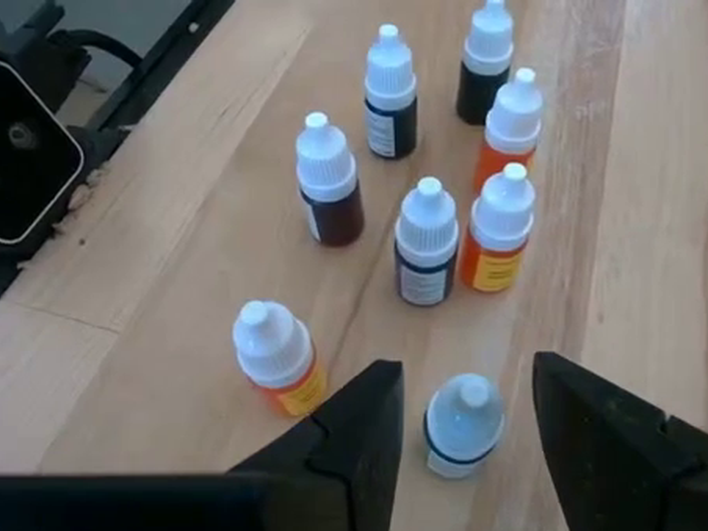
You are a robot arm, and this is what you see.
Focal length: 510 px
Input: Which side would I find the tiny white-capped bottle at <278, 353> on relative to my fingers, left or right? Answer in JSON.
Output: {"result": "left"}
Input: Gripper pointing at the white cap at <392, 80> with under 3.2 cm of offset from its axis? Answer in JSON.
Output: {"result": false}
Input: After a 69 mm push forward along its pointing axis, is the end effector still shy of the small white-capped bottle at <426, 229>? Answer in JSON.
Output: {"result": false}
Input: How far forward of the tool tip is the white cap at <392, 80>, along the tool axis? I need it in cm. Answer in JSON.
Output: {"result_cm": 8.4}
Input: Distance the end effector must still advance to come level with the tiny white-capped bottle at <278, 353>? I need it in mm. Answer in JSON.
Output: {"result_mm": 7}
